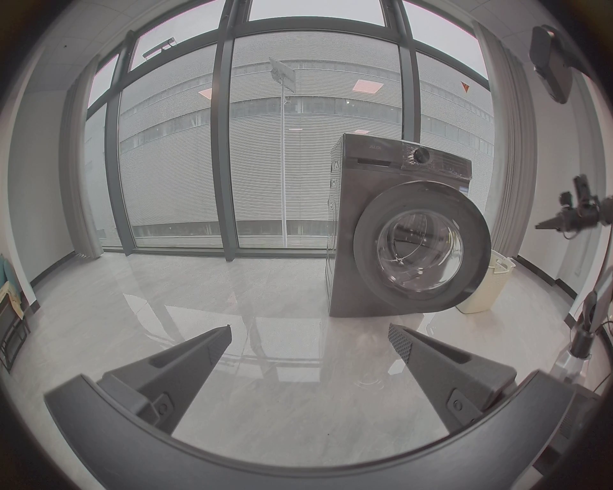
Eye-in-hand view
Q: camera to the spot at pixel <290, 153> longer than camera to the spot at pixel <247, 369>?
A: Yes
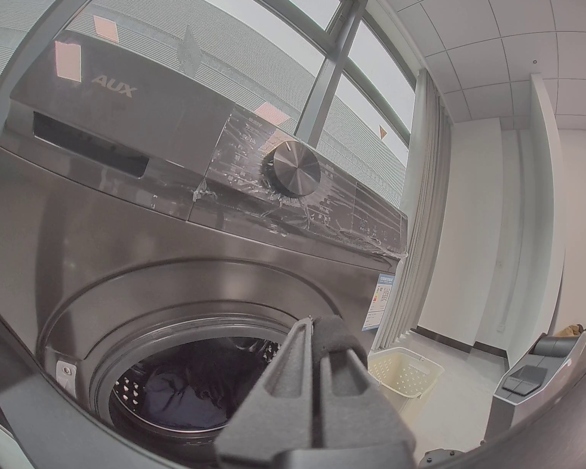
Q: camera to the spot at pixel <318, 211> longer than camera to the spot at pixel <241, 223>?
A: Yes
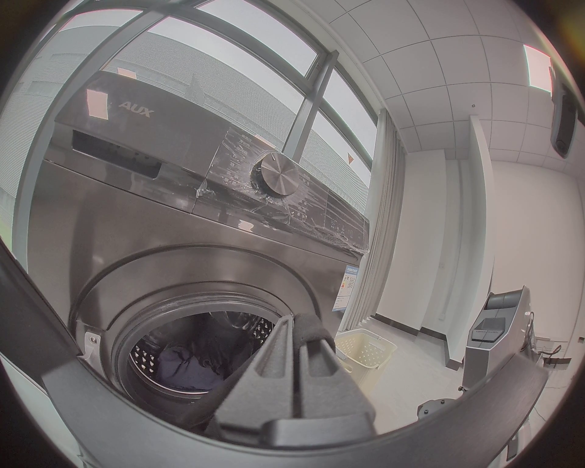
Q: camera to the spot at pixel <169, 130> longer than camera to the spot at pixel <213, 265>?
A: No
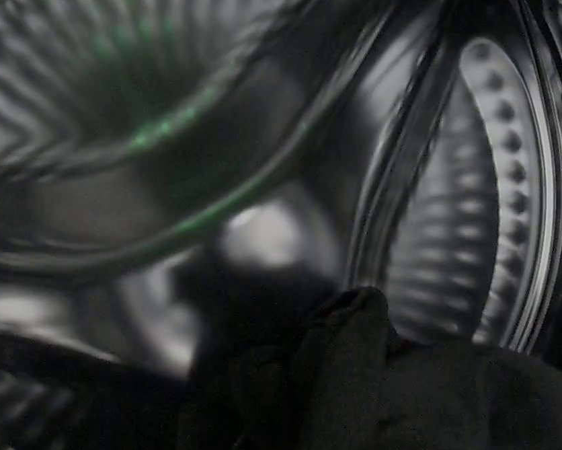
Q: camera to the spot at pixel <560, 173> longer than camera to the spot at pixel <127, 103>?
A: Yes
